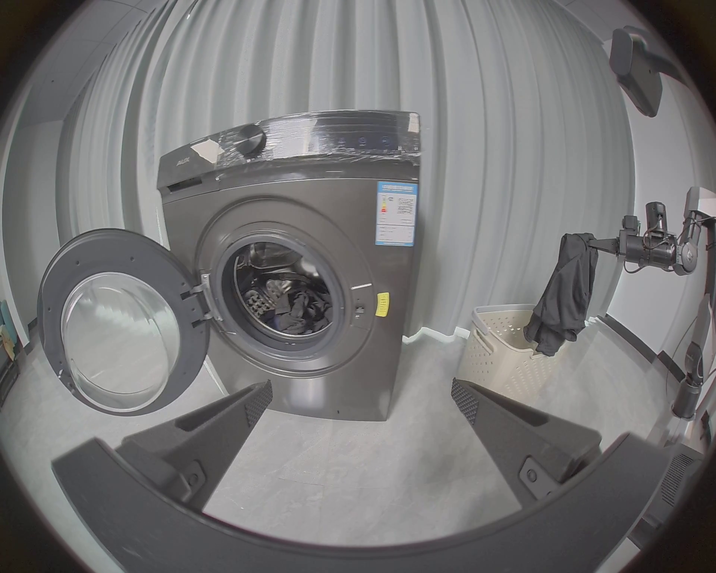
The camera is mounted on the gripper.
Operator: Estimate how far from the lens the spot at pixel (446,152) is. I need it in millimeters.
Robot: 739 mm or so.
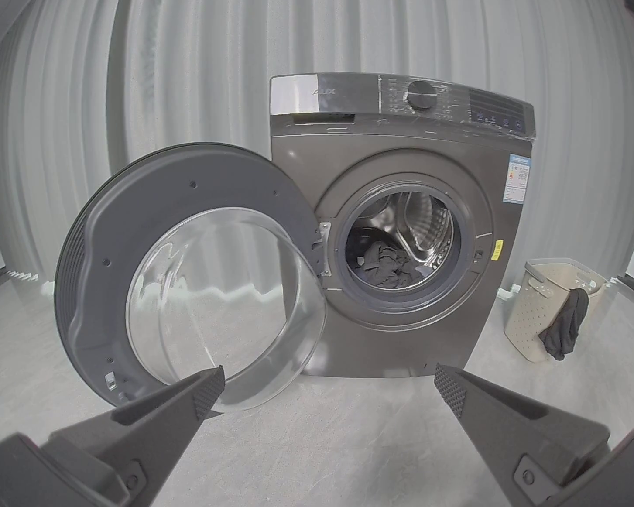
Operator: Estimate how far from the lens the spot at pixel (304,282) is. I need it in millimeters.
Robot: 366 mm or so.
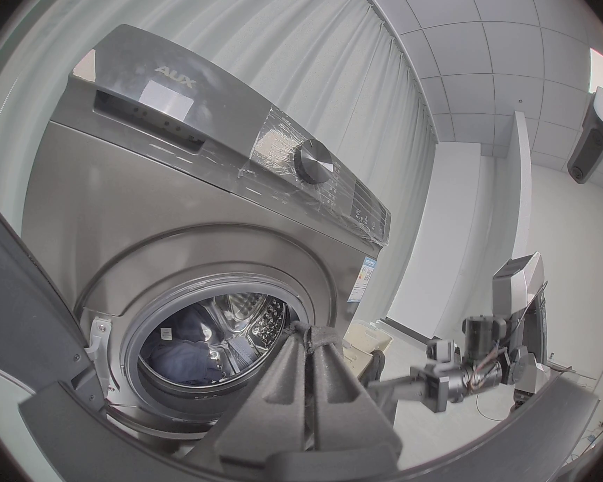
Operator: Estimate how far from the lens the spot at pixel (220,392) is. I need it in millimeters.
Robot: 309 mm or so.
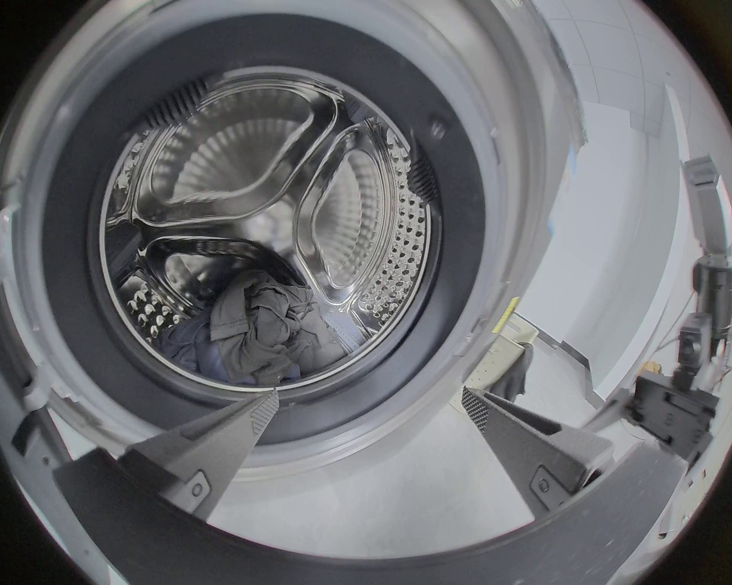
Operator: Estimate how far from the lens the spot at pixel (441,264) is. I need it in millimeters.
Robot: 186 mm or so.
